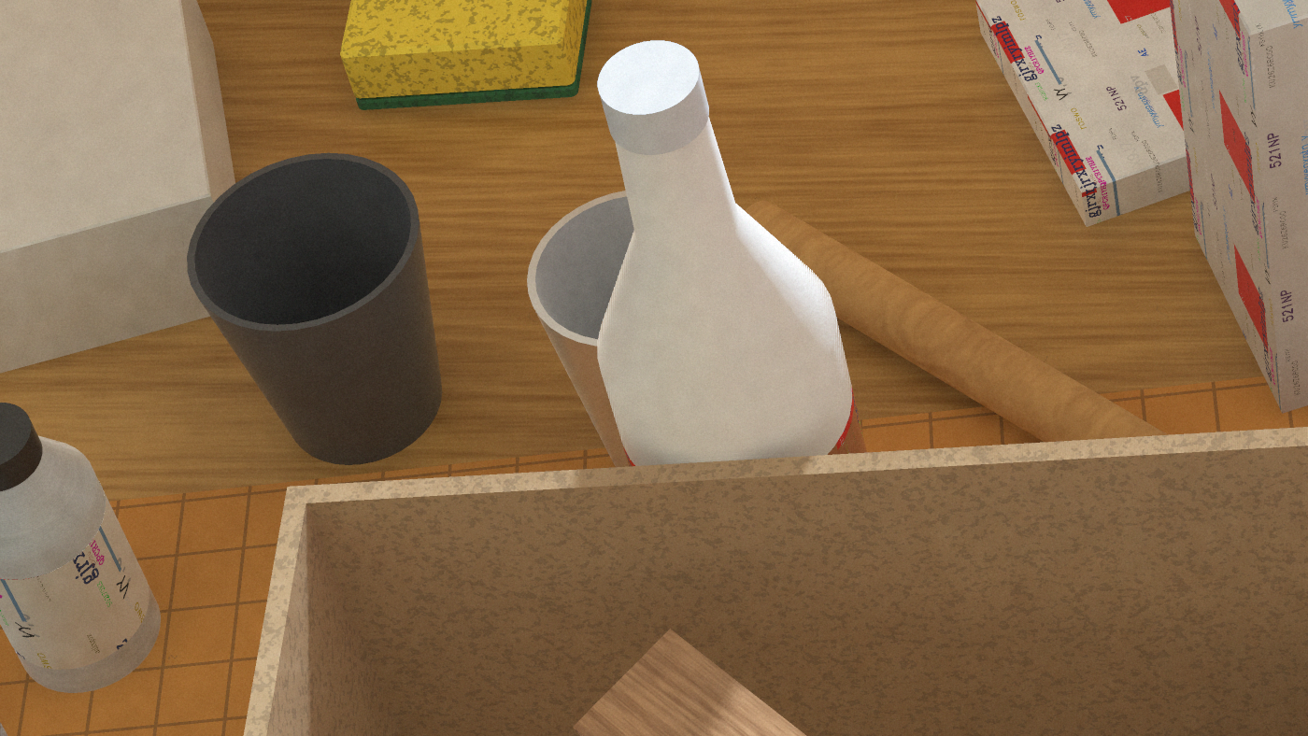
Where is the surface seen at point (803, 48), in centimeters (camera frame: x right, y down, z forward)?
(6.1, -13.0, 148.4)

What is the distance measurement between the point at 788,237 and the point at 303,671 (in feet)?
1.079

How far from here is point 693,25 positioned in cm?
150.5

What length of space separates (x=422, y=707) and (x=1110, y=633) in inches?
9.25

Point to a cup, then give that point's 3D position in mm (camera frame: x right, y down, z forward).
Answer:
[317, 268], at (-129, -38, 1392)

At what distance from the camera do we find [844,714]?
1217 mm

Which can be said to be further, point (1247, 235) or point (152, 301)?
point (152, 301)

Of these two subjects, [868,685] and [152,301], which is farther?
[152,301]

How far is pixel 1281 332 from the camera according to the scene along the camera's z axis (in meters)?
1.283

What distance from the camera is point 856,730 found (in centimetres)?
122.3

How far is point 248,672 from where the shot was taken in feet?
4.356

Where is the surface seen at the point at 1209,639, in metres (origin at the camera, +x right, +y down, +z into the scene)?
(0.178, 0.087, 1.169)

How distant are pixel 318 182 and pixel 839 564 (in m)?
0.312

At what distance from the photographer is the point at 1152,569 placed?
44.99 inches

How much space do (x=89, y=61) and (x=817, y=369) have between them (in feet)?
1.490

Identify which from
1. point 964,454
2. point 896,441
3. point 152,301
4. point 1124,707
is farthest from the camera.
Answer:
point 152,301

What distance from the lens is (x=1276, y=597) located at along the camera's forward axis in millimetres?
1149

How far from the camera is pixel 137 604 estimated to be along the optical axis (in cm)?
132.8
